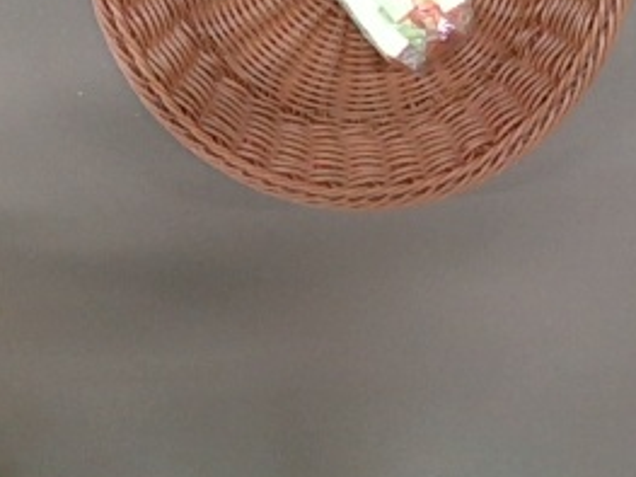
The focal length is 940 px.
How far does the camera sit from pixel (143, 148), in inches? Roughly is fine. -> Its depth is about 23 in.
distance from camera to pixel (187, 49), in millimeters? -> Roughly 544 mm from the viewpoint.
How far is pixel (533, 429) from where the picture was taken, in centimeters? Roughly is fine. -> About 66 cm.
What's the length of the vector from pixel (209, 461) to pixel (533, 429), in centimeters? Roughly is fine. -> Just about 23 cm.
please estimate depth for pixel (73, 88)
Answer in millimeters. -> The camera is 578 mm from pixel (73, 88).
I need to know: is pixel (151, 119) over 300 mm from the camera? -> Yes
